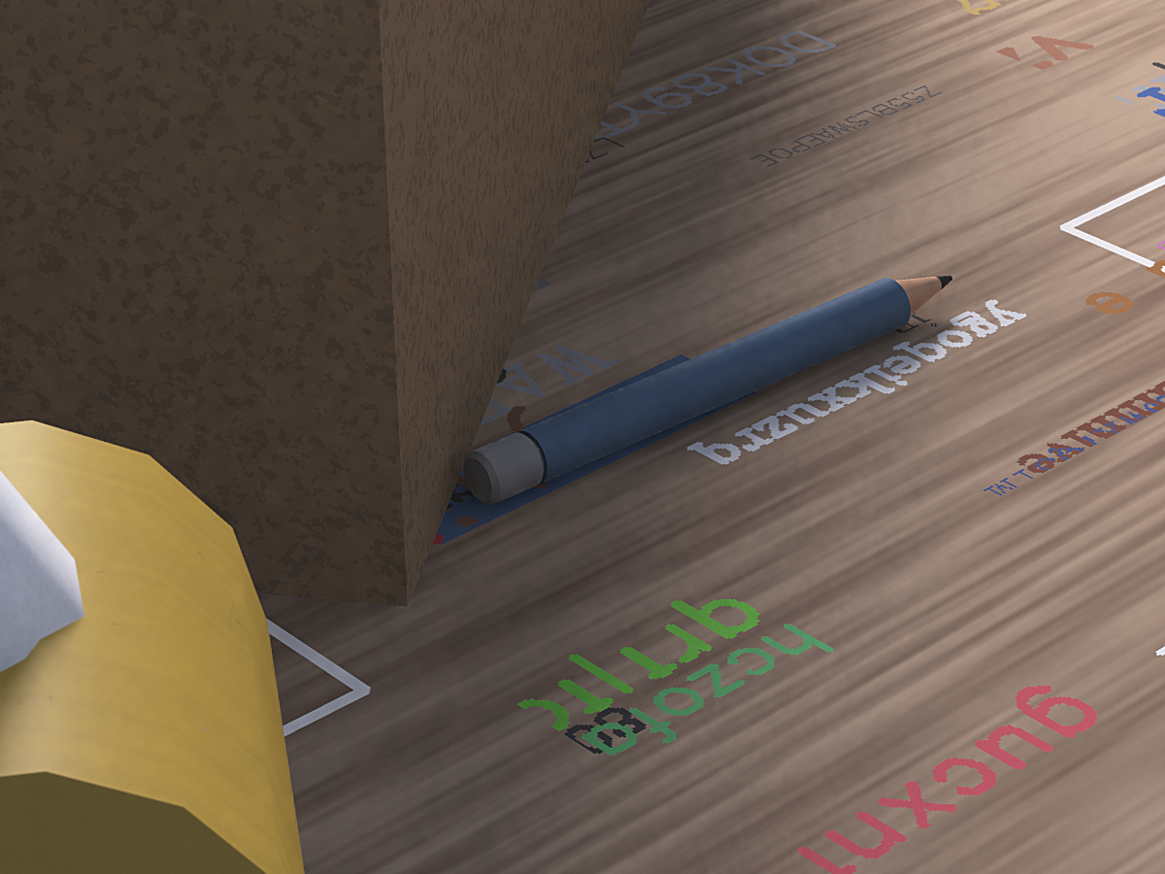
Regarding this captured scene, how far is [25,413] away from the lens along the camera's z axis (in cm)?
52.9

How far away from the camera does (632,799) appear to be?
489 mm

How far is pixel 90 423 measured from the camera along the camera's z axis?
1.733 feet

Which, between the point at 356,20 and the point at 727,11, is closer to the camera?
the point at 356,20

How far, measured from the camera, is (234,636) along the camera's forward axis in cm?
30.7

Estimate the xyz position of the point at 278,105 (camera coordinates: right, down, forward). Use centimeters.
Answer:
(-4.7, -5.1, 49.3)

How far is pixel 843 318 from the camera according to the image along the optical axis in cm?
60.2

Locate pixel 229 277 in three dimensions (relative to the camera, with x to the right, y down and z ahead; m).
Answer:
(-0.056, -0.025, 0.510)

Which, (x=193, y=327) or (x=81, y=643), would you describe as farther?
(x=193, y=327)

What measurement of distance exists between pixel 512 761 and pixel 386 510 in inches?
2.06

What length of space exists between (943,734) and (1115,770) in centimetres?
2.7

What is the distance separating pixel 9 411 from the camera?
530mm

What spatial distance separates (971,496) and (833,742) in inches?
3.07

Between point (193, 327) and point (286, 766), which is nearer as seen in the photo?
point (286, 766)

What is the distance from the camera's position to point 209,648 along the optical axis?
0.300 m

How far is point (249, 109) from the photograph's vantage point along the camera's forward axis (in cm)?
49.4

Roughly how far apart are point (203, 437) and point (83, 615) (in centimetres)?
23.7
